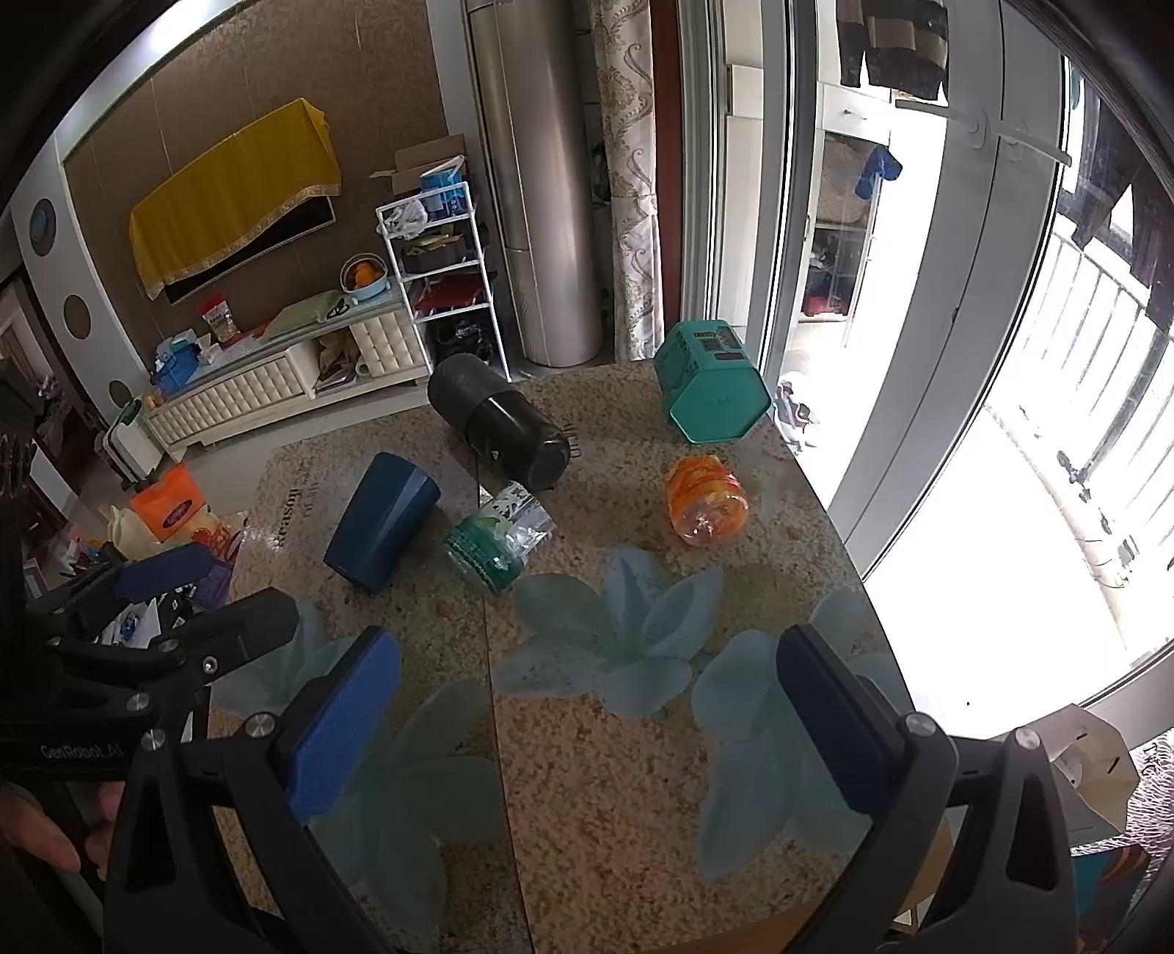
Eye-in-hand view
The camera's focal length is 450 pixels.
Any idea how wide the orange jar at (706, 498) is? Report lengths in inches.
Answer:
I'd put it at 2.5 inches.
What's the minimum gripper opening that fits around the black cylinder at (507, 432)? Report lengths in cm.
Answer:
Best guess: 7.1 centimeters.
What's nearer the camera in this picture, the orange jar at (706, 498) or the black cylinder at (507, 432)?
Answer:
The orange jar is nearer.
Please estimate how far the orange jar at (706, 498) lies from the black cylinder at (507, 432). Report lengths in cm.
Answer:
18.6 centimeters or so.
